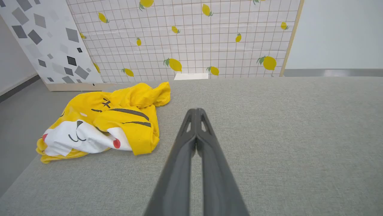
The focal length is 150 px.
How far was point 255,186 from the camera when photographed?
0.632ft

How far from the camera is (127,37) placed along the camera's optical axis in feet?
2.850

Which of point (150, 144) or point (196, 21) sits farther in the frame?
point (196, 21)

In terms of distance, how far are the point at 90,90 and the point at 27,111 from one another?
0.461 metres

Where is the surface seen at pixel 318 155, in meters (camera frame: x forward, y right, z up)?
(0.215, 0.195, -0.081)

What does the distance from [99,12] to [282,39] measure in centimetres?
102.7

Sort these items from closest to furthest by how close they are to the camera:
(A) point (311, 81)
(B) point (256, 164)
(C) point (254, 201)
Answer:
(C) point (254, 201)
(B) point (256, 164)
(A) point (311, 81)

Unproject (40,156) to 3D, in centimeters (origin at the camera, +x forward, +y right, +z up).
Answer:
(27.6, -29.8, -10.7)

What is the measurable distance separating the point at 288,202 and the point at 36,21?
1.412 m

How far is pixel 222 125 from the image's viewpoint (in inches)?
11.01

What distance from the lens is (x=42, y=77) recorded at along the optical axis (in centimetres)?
110.8

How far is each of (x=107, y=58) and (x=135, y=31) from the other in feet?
0.937

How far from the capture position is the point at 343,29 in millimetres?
869

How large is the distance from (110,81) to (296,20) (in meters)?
1.217

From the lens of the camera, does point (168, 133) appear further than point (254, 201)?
Yes

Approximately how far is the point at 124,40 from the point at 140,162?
0.857 meters

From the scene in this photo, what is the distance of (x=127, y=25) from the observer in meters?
0.825

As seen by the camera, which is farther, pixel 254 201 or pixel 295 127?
pixel 295 127

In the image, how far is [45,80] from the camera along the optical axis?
112.5 centimetres

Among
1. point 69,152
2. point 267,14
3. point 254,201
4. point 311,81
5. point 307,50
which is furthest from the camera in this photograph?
point 307,50

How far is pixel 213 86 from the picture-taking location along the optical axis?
404 millimetres

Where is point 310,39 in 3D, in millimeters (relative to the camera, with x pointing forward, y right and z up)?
(924, 787, 413)

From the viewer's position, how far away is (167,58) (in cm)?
92.8
